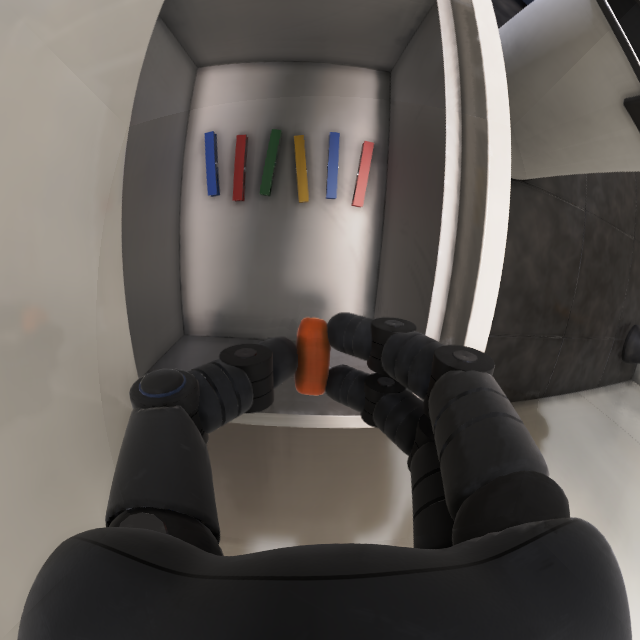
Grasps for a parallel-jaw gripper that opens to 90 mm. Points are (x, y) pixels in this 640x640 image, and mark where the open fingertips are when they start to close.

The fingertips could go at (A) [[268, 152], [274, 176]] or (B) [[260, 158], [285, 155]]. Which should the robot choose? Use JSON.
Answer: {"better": "B", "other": "too_narrow"}

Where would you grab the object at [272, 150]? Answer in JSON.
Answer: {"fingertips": [[255, 162], [286, 165]]}

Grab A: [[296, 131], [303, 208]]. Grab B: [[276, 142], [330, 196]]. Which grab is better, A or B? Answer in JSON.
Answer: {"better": "A", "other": "blocked"}

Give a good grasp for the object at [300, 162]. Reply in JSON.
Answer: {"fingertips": [[285, 170], [316, 167]]}

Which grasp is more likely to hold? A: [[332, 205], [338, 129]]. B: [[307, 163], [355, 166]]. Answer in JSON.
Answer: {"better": "A", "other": "blocked"}

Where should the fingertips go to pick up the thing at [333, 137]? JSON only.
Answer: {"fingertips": [[316, 165], [347, 167]]}

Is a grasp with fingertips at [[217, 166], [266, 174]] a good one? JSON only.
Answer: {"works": false, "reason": "blocked"}

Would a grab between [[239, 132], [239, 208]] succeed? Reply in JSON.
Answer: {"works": true}

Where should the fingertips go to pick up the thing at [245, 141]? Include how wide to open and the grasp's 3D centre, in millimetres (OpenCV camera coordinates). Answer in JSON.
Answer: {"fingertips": [[226, 169], [257, 168]], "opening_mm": 34, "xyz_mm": [-82, -159, 263]}

